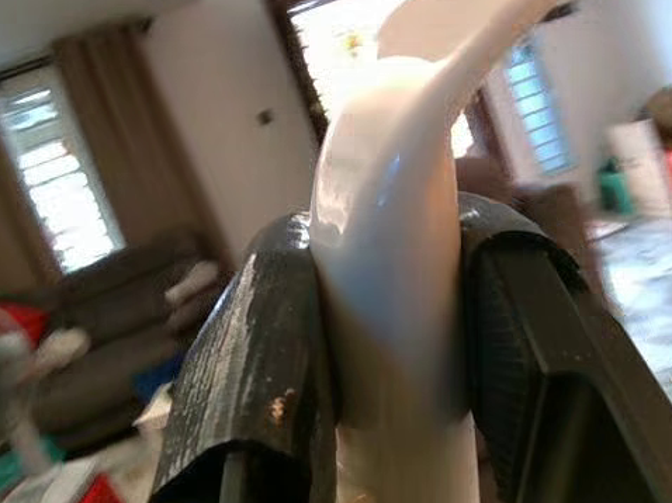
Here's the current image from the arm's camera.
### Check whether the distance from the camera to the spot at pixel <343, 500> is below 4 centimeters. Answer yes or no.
no

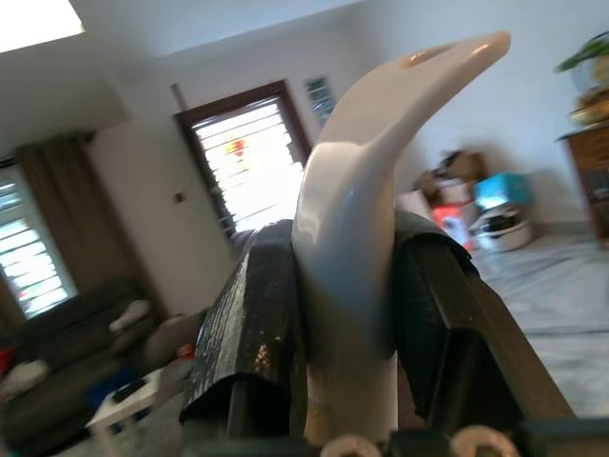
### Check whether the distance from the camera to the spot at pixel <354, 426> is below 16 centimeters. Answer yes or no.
yes

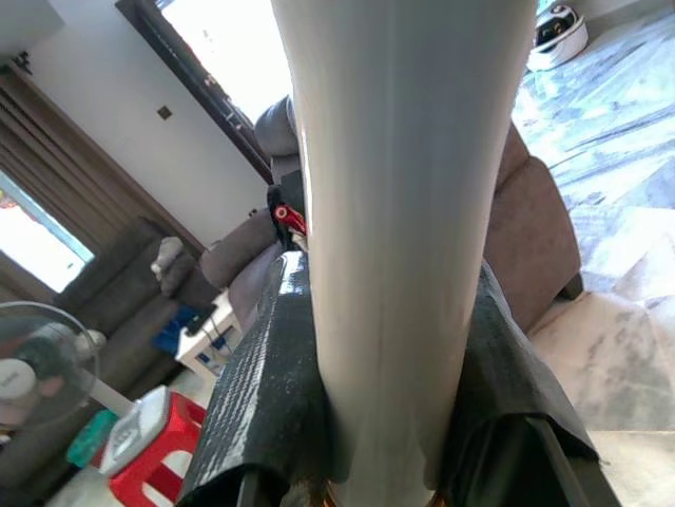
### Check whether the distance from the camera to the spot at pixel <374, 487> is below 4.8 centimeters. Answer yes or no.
no

